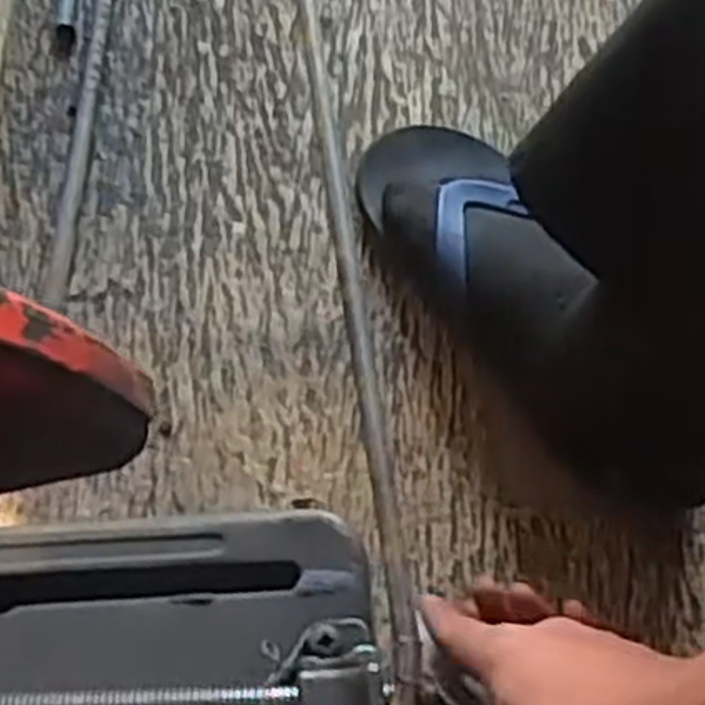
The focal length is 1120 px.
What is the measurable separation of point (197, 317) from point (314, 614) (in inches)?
8.11

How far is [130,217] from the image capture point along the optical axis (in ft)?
2.227

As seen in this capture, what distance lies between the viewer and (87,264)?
2.182ft

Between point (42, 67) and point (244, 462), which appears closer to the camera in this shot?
point (244, 462)

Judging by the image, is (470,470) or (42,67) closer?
(470,470)

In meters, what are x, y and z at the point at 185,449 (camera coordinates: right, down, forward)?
(-0.094, 0.053, 0.630)

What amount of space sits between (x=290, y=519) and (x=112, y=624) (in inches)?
3.76

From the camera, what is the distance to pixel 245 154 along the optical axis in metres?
0.701

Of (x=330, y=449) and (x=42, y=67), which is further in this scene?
(x=42, y=67)

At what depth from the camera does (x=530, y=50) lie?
742 millimetres

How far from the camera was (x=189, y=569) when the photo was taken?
1.767 feet

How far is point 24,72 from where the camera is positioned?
27.92 inches

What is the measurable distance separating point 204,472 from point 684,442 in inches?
10.04

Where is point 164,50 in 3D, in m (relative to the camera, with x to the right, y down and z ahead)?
(-0.125, -0.200, 0.726)

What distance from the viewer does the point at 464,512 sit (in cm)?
62.2

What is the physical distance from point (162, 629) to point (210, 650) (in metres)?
0.025

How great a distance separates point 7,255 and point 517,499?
0.330 metres

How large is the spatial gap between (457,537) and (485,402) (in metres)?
0.083

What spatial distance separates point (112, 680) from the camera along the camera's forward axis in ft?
1.683

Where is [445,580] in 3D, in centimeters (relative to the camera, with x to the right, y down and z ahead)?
(5.0, 12.1, 61.2)

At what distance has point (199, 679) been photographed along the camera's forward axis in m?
0.517
